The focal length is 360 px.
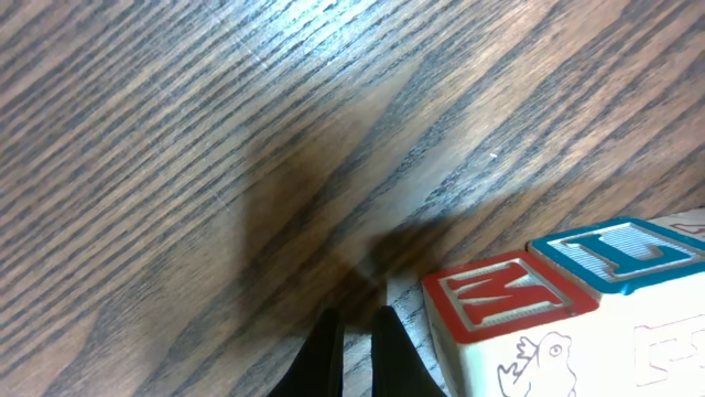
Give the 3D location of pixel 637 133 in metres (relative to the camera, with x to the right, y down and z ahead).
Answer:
(0.073, -0.017, 0.091)

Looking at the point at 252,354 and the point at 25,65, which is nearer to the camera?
the point at 25,65

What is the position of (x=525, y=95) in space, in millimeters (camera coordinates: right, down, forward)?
(42, -25, 87)

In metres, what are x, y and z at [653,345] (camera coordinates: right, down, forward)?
(0.059, 0.029, 0.070)

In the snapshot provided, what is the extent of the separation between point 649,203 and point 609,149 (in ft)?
0.07

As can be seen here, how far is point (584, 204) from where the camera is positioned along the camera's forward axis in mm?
95

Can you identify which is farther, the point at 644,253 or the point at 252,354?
the point at 252,354

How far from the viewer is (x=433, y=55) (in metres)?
0.08

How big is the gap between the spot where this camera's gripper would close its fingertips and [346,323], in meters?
0.004

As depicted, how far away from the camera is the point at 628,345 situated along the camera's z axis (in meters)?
0.07

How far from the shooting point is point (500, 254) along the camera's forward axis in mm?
97

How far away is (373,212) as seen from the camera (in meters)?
0.09

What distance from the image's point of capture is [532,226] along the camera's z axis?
0.312ft

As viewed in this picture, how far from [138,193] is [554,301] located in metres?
0.10

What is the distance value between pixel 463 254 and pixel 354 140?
42 millimetres

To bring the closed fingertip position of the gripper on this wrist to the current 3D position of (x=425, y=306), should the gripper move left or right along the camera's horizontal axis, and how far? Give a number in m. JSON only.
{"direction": "right", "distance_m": 0.020}

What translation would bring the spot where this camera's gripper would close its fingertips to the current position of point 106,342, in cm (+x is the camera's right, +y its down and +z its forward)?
(-6.6, 0.5, 0.0)

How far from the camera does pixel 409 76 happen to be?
3.29 inches

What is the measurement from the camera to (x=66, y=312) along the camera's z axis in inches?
3.65

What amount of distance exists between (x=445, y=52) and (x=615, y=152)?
2.04 inches

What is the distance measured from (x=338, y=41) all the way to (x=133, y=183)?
59 mm

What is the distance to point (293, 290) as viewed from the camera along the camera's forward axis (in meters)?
0.10

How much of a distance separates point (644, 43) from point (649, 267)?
54 millimetres
